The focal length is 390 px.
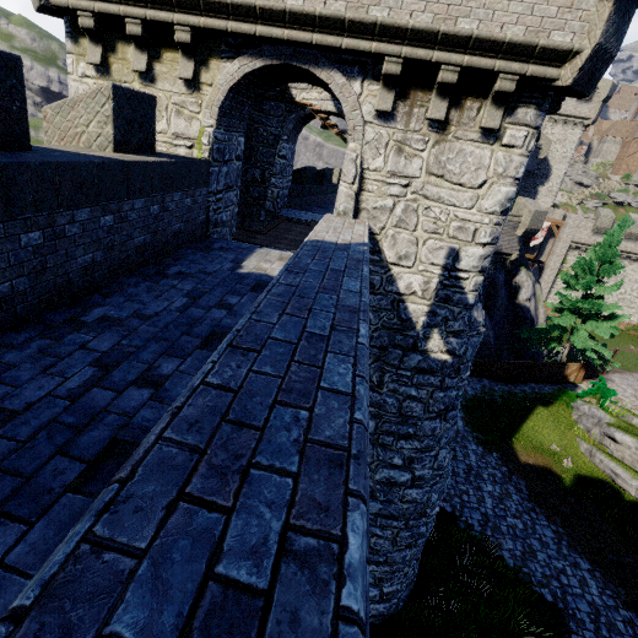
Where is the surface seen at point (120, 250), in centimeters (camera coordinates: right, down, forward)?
(-299, -102, 570)

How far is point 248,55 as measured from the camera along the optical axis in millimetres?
7613

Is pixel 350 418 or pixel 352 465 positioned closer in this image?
pixel 352 465

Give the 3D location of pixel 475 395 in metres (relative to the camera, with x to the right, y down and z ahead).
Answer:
(9.53, 4.76, 24.93)

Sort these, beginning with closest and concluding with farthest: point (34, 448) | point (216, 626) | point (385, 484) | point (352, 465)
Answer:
point (216, 626), point (352, 465), point (34, 448), point (385, 484)

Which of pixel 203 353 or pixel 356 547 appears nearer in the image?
pixel 356 547

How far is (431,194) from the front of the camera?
27.1 feet

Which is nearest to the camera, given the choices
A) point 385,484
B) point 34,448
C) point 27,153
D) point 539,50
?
point 34,448

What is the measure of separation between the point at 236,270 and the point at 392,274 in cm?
362

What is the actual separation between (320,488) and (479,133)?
8100mm

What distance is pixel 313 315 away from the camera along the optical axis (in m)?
3.18

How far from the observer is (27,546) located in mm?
2072

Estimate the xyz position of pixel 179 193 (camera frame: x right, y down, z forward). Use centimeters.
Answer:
(-264, -236, 724)

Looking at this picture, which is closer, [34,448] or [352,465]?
[352,465]

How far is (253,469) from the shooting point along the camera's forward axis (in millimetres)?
1580

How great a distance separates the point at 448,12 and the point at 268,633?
8546 mm

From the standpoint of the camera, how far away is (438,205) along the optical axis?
8333mm

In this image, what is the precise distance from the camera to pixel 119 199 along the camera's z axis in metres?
5.40

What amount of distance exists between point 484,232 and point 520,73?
9.17 feet

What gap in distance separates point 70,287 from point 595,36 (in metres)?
8.74

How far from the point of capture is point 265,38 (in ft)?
23.8

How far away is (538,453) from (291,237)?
680 inches

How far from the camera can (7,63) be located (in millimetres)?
3974
